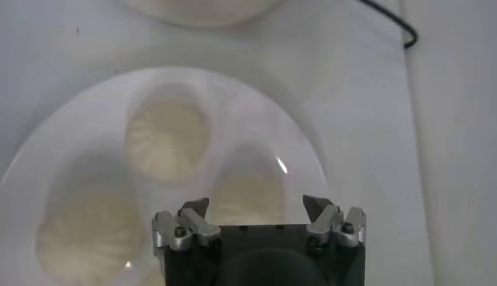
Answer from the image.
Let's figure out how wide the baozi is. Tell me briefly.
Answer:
For the baozi, the width is 8.4 centimetres.
